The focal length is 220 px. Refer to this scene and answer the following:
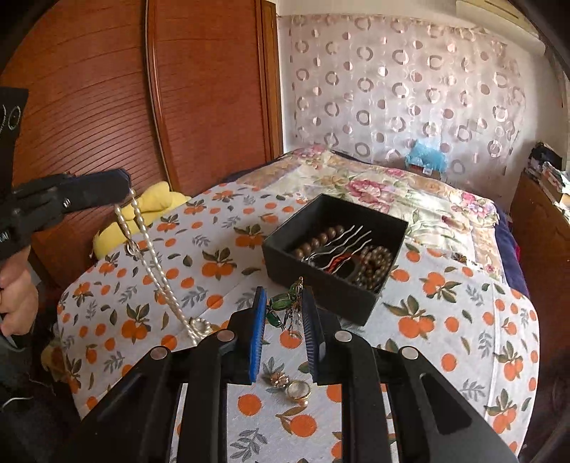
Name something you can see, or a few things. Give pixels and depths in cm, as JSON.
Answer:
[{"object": "orange-print cloth", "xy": [445, 320], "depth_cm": 18.7}]

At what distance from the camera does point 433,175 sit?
1.43 m

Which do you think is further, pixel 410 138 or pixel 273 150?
pixel 410 138

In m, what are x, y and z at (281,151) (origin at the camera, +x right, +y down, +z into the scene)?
(-0.032, -0.991, 2.325)

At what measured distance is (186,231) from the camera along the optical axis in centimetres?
35.3

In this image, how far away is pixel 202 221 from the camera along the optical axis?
372mm

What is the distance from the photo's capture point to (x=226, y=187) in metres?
0.47

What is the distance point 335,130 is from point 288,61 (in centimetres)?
91.6

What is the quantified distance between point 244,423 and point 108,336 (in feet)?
0.66

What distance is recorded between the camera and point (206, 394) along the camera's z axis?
50mm

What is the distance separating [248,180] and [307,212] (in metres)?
0.81

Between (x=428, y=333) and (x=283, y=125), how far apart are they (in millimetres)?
2431

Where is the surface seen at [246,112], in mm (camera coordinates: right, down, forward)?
(-215, -730, 1088)

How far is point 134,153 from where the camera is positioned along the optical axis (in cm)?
69.4

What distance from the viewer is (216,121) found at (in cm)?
95.6

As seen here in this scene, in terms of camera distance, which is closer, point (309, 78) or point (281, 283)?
point (281, 283)

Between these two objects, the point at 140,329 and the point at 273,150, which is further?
the point at 273,150

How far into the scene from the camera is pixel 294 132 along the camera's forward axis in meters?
2.19
